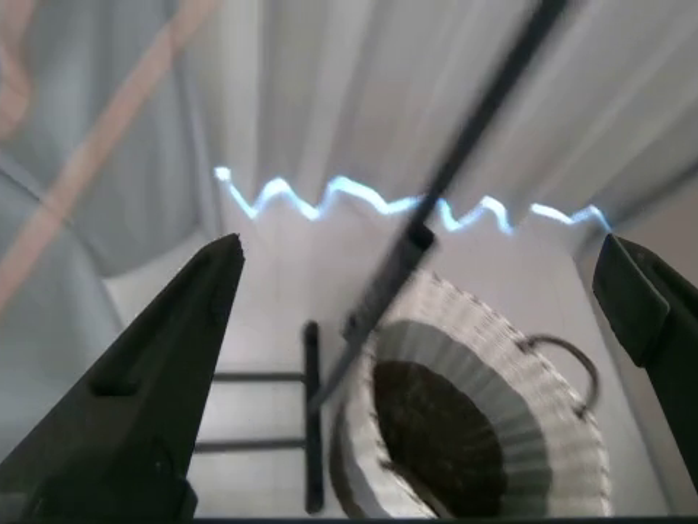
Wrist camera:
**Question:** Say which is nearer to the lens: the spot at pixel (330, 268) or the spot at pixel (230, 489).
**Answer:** the spot at pixel (230, 489)

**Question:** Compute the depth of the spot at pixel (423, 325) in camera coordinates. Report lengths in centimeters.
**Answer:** approx. 86.5cm

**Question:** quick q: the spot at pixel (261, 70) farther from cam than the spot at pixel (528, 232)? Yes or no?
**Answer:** no

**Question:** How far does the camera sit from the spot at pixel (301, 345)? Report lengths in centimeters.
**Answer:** approx. 110.9cm

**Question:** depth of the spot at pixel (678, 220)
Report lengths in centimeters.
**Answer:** approx. 116.4cm

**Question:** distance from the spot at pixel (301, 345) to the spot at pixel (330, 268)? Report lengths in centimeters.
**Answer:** approx. 21.8cm

